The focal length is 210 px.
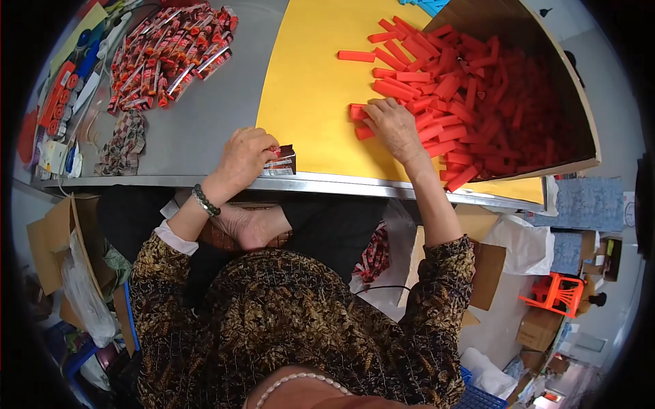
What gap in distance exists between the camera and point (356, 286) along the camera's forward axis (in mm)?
973

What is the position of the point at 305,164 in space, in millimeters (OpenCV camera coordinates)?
(-48, -75, 369)

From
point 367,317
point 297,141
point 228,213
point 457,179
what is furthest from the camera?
point 228,213

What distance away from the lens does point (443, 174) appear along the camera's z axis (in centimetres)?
40.9

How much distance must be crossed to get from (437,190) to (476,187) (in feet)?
0.810

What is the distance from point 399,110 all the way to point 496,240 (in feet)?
2.781

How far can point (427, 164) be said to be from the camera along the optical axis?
31.3 cm

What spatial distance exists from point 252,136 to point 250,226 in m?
0.242

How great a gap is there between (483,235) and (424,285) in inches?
31.71

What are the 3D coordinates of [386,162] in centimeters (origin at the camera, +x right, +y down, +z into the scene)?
(10.6, -8.8, 39.7)

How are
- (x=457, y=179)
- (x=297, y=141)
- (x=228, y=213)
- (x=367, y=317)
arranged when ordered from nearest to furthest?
(x=367, y=317) → (x=297, y=141) → (x=457, y=179) → (x=228, y=213)

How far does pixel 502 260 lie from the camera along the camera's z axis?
66.5 cm

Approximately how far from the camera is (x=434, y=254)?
0.995 feet

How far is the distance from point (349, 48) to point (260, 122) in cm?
26.7

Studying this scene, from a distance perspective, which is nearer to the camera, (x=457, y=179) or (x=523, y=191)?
(x=457, y=179)

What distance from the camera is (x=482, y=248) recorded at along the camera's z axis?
807mm

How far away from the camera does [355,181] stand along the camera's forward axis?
0.383m

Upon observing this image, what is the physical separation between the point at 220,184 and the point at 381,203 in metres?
0.352

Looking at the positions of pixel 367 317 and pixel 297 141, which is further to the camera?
pixel 297 141

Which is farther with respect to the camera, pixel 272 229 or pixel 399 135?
pixel 272 229

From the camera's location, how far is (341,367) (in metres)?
0.184

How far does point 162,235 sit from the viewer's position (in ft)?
0.712

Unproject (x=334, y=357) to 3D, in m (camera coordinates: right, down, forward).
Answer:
(0.002, 0.175, 0.200)
